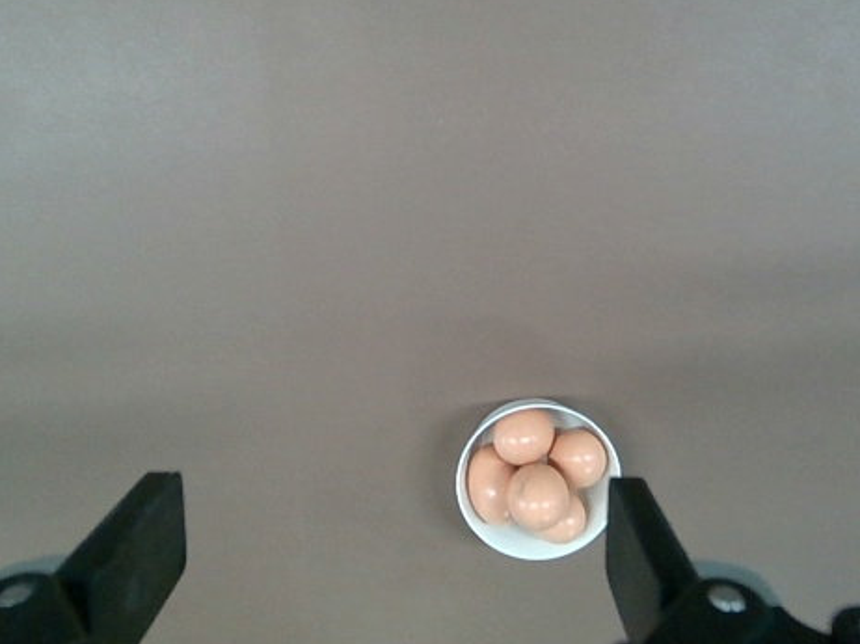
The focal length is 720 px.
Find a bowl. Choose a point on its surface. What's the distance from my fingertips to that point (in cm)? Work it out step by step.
Where the fingertips would meet: at (401, 492), depth: about 16.4 cm
Bowl: at (516, 542), depth: about 52.3 cm
Ahead = object depth - fingertip depth = 52.3 - 16.4 = 35.9 cm
Right of the fingertips: about 6.0 cm
Down from the fingertips: about 16.8 cm
Straight-line distance = sqrt(ahead^2 + right^2 + down^2) = sqrt(35.9^2 + 6.0^2 + 16.8^2) = 40.1 cm
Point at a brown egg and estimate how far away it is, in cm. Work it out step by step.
Position in the image: (525, 432)
Edges: (494, 437), (553, 437)
Size in the image = 553 - 494 = 59 px
Actual size: about 4.3 cm
Depth = focal length * actual size / size in the image = 720 * 4.3 / 59 = 52.5 cm
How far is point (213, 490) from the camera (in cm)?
56.1
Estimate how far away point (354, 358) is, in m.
0.547
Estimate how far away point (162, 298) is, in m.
0.541
